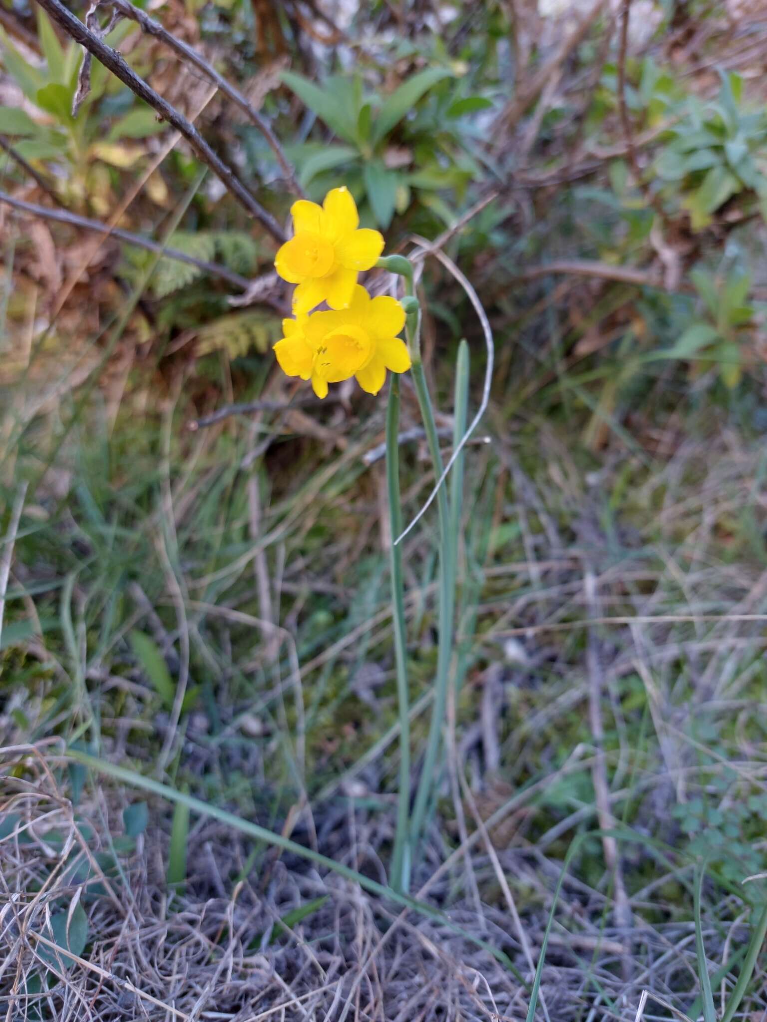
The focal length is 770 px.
(1) Tell me the distance from the viewpoint to the thin twig at pixel 601,764.
Solution: Somewhere near 26.4cm.
(2) Can you tell me whether the leafy plant at pixel 378,147 or the dead branch at pixel 604,274 is closer to the camera?
Solution: It's the leafy plant.
(3) Which one is less deep in the scene, the point at 248,499 or the daffodil stem at pixel 399,631?
Solution: The daffodil stem at pixel 399,631 is the nearer one.
(4) Is the narrow green leaf at pixel 287,847 nearer to the camera than the point at 489,722, or the other way round?
Solution: the narrow green leaf at pixel 287,847
(5) how far away is the point at 586,813 from the camera in this shot
Solution: The camera is 25.2cm from the point at 586,813.
(6) What's the range from the camera to the point at 353,690?
Solution: It's about 28.8cm away.
